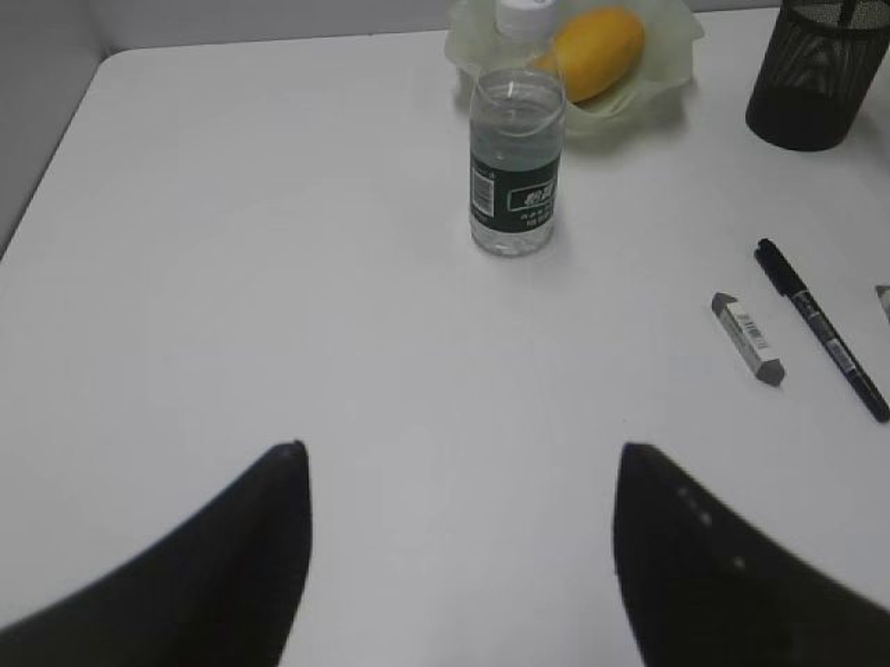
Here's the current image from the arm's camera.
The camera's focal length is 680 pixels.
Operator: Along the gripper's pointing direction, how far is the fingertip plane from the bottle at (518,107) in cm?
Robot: 31.0
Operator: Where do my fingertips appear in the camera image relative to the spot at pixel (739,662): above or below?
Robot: above
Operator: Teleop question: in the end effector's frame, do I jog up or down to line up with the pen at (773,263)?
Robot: down
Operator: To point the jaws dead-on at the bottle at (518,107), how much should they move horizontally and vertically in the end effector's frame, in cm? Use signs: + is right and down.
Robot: 3.7, -4.3
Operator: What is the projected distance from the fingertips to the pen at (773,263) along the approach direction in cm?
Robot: 33.4
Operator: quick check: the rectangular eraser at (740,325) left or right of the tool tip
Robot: right
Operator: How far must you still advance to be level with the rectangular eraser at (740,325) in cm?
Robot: 28.2
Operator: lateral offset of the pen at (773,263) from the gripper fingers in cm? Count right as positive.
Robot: 21.1
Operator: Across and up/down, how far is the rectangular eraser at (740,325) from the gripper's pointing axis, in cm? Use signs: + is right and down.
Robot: 17.2, 8.1
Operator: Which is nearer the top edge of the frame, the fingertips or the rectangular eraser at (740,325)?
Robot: the rectangular eraser at (740,325)
